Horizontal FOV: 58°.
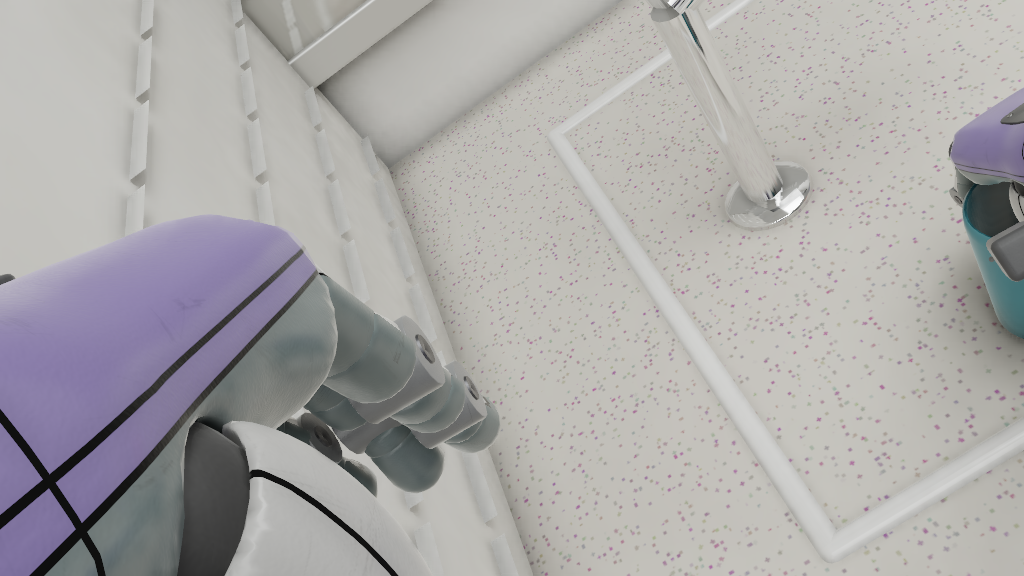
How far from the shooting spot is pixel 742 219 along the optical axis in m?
0.715

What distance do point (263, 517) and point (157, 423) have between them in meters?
0.013

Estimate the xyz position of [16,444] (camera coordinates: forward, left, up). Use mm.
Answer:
(66, 35, -11)

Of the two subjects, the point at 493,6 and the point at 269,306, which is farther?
the point at 493,6

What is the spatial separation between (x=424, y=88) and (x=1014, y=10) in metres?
0.562

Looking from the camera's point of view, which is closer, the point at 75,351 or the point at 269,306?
the point at 75,351

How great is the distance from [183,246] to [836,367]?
1.816 ft

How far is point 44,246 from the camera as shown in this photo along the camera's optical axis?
0.345 meters

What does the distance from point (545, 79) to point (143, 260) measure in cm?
92.1

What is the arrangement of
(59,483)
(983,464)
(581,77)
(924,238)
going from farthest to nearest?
(581,77), (924,238), (983,464), (59,483)

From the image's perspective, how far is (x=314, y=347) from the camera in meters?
0.121

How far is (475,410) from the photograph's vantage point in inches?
7.78

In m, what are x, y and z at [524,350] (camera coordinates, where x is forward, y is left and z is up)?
(0.762, -0.010, -0.051)

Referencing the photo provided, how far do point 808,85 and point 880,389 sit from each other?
30.6 cm

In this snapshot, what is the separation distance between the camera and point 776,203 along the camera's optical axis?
70.2 centimetres

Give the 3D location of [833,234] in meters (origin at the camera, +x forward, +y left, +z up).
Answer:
(0.669, -0.231, 0.038)

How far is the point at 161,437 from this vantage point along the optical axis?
0.260 ft

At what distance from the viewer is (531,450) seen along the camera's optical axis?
2.277 feet

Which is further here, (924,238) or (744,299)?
(744,299)

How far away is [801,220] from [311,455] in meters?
0.646

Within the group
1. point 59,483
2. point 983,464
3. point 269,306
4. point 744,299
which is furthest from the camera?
point 744,299

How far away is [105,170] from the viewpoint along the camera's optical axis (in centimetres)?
42.6

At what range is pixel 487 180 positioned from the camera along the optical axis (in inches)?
36.88
